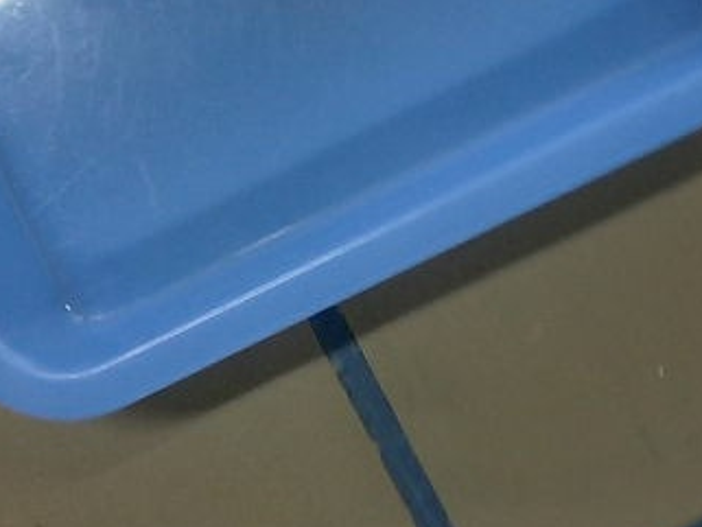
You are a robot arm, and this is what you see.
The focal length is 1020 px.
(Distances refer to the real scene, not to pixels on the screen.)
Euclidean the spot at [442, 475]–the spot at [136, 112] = 143mm
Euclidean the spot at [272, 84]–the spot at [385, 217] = 58mm
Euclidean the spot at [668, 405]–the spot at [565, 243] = 57mm
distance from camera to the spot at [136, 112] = 310mm
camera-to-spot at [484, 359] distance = 304mm
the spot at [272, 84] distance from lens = 304mm
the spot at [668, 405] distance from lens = 298mm
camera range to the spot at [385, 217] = 280mm
